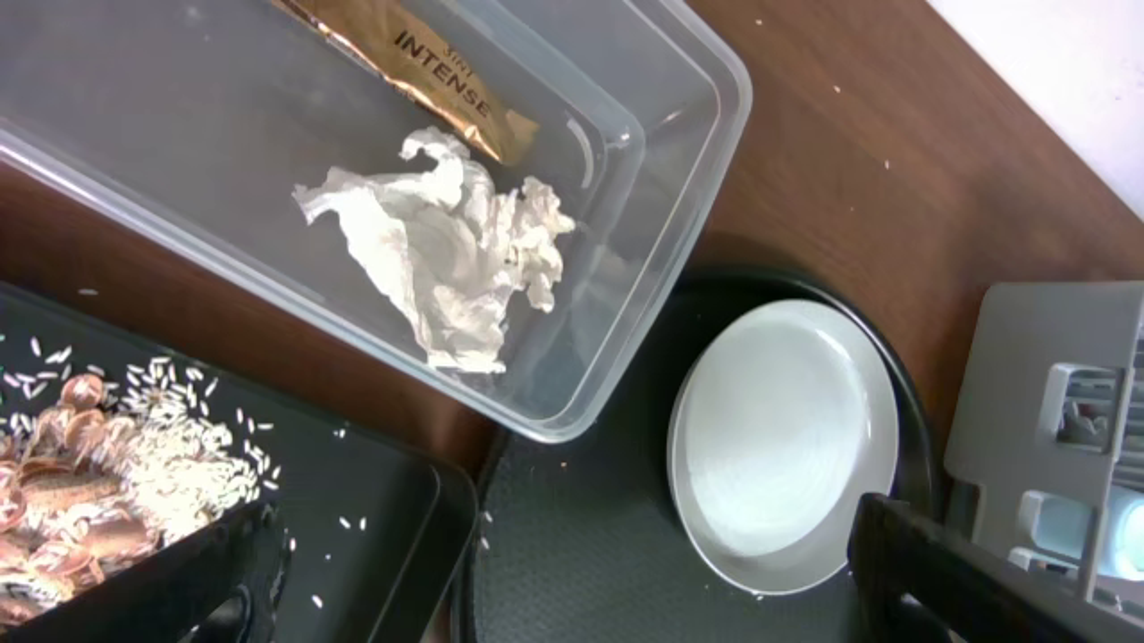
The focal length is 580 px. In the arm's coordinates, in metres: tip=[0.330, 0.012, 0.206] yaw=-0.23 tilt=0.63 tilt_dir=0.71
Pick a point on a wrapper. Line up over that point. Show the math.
Wrapper: at (420, 52)
Spot straight below the gripper: (402, 404)
Error right in the image ≈ 0.001 m
Error up in the image ≈ 0.166 m
Image right, in the arm's axes = (cos(yaw), sin(yaw)) = (cos(-0.23), sin(-0.23)) = (0.974, -0.228)
Image up, in the arm's axes = (-sin(yaw), cos(yaw)) = (0.228, 0.974)
Move = error right × image right + error up × image up = 0.001 × (0.974, -0.228) + 0.166 × (0.228, 0.974) = (0.039, 0.161) m
Goal = tip + move = (0.330, 0.012) + (0.039, 0.161) = (0.369, 0.173) m
Distance to move = √(0.039² + 0.161²) = 0.166 m
Lined up before the move (within 0.02 m)? 0.166 ≥ 0.02, so no
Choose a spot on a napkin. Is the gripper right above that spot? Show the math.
Napkin: at (447, 250)
Spot straight below the gripper: (402, 404)
Error right in the image ≈ 0.015 m
Error up in the image ≈ 0.073 m
Image right, in the arm's axes = (cos(yaw), sin(yaw)) = (cos(-0.23), sin(-0.23)) = (0.974, -0.228)
Image up, in the arm's axes = (-sin(yaw), cos(yaw)) = (0.228, 0.974)
Move = error right × image right + error up × image up = 0.015 × (0.974, -0.228) + 0.073 × (0.228, 0.974) = (0.031, 0.068) m
Goal = tip + move = (0.330, 0.012) + (0.031, 0.068) = (0.361, 0.080) m
Distance to move = √(0.031² + 0.068²) = 0.075 m
Lined up (within 0.02 m)? 0.075 ≥ 0.02, so no
